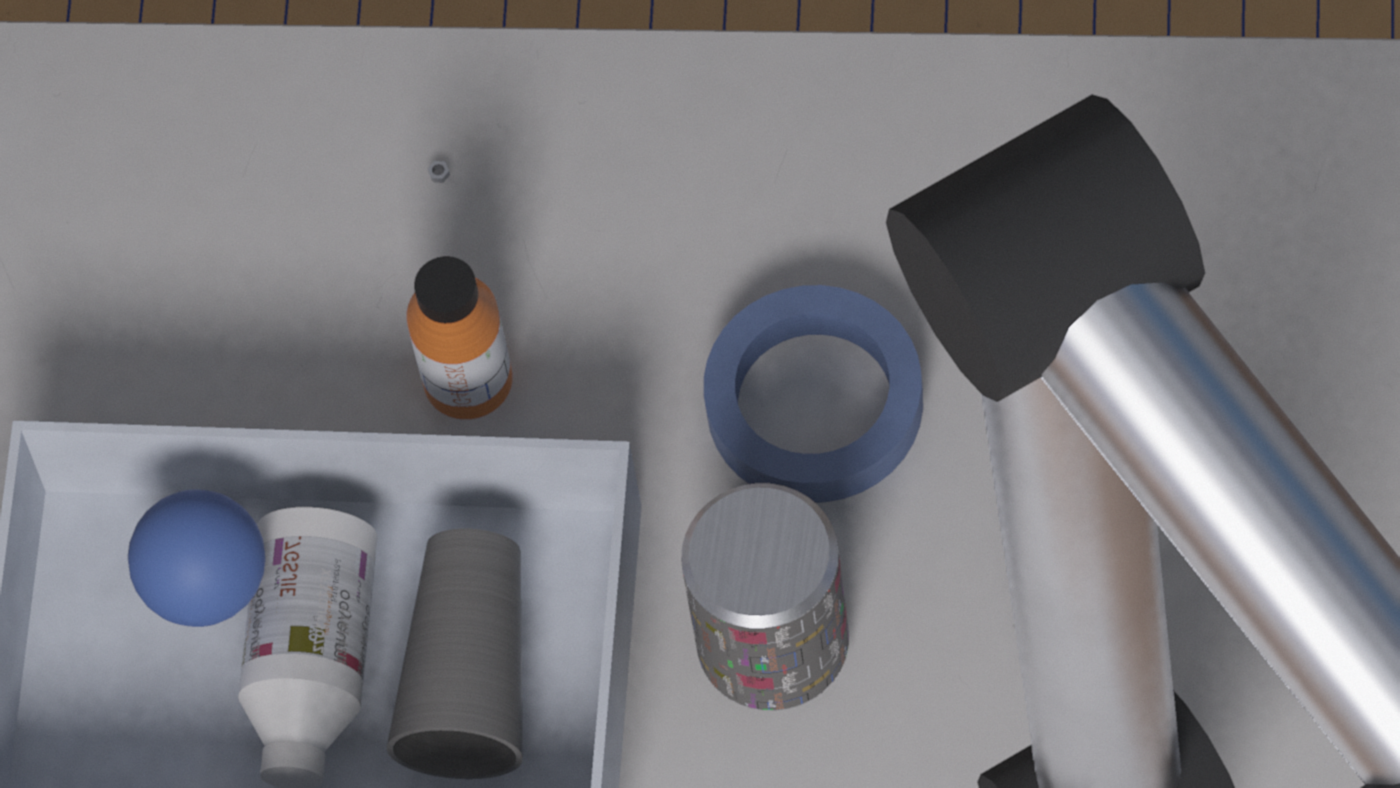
Along the camera's viewing axis, pixel [704, 537] is 2.96 metres out.
In this image, the depth of pixel [781, 398] is roughly 3.11 metres.
Pixel [520, 550] sits 3.04 metres from the camera.
Measured from the camera, the nut at [438, 166] is 3.17 metres away.
